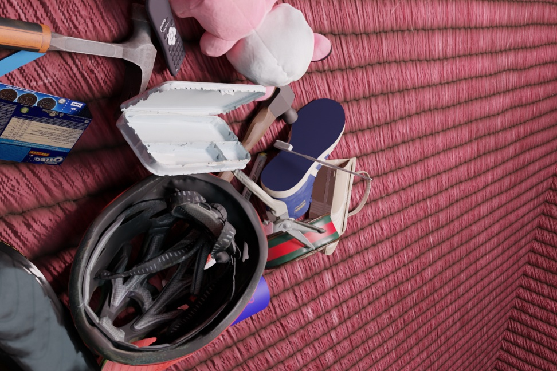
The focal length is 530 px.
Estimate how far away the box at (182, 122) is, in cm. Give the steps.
Edges: (117, 126), (264, 87)
Real size parallel to the image plane ≈ 19.1 cm
Size in the image = √((264 - 117)² + (126 - 87)²) = 152 px
Depth = focal length · real size / size in the image = 530 · 19.1 / 152 = 66.6 cm
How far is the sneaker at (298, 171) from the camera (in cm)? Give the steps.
Edges: (339, 103), (288, 214)
Real size parallel to the image plane ≈ 21.2 cm
Size in the image = √((339 - 288)² + (214 - 103)²) = 122 px
Depth = focal length · real size / size in the image = 530 · 21.2 / 122 = 92.1 cm
